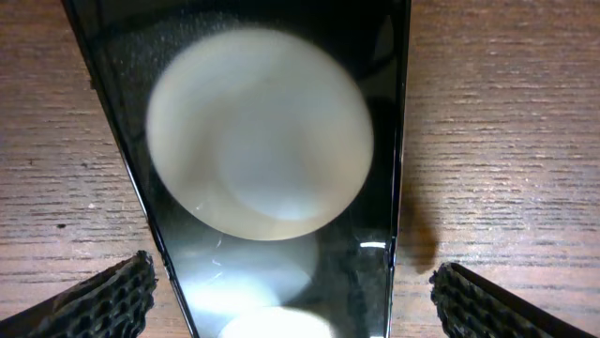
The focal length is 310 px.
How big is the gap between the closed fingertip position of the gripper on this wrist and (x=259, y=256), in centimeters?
1.4

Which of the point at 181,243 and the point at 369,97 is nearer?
the point at 369,97

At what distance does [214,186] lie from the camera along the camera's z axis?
0.087 metres

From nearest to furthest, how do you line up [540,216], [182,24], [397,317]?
[182,24], [540,216], [397,317]

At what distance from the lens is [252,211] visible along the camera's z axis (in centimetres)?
8.9

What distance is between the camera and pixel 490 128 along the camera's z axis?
0.083 metres

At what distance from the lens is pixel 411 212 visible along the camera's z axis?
94 millimetres

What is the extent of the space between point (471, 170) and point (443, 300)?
43mm

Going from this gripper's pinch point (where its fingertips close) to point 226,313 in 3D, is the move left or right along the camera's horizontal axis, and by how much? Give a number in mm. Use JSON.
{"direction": "left", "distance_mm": 26}

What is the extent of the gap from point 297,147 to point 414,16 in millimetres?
42

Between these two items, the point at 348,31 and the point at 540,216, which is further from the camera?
the point at 540,216

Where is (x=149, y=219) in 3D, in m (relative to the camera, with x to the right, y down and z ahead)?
(-0.048, 0.016, 0.097)

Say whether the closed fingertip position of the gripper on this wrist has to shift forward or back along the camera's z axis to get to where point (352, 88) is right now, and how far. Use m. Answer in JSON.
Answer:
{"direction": "back", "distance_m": 0.019}

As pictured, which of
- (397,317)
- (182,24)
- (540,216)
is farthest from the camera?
(397,317)

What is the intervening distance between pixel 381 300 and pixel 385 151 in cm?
5.8

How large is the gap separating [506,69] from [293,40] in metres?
0.054

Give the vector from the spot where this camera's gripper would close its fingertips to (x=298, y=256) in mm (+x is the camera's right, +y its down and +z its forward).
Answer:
(0, -5, 4)

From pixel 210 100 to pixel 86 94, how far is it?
34 mm

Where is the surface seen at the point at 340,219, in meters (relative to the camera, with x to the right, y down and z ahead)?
(0.012, 0.015, 0.093)

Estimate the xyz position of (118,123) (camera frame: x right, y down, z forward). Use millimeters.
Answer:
(-49, -12, 82)

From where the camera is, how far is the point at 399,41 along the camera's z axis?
0.072m

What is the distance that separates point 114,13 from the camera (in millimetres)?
70

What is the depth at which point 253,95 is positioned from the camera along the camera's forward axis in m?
0.076

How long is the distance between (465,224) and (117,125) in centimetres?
10.7

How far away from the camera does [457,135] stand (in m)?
0.084

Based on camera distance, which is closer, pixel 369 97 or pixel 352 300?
pixel 369 97

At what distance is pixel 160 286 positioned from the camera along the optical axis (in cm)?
10.9
